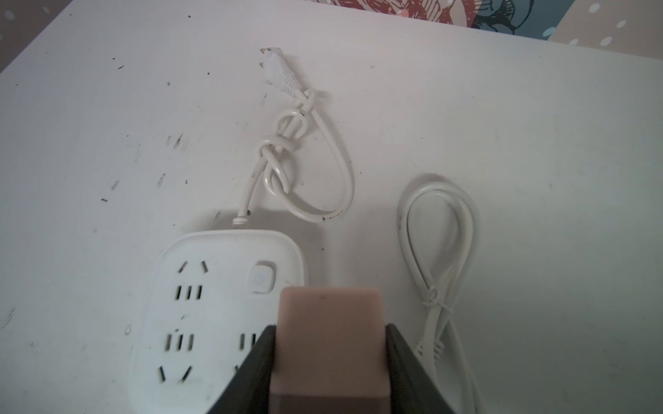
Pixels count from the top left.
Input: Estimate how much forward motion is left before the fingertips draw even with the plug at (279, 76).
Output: 7.1 inches
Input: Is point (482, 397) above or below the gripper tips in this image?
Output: below
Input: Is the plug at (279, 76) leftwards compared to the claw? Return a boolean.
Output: true
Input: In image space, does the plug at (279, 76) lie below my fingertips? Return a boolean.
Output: false
